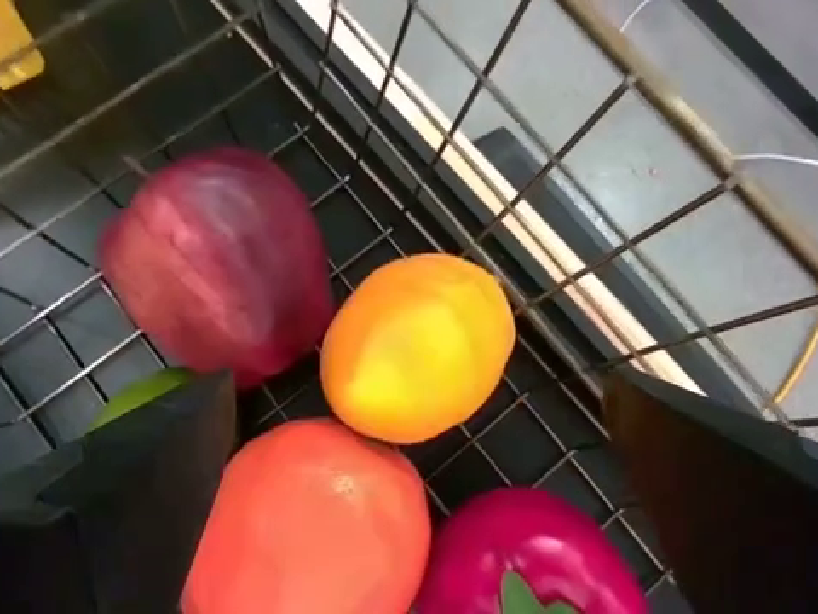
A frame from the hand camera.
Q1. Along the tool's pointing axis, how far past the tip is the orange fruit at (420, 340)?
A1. About 1.7 inches

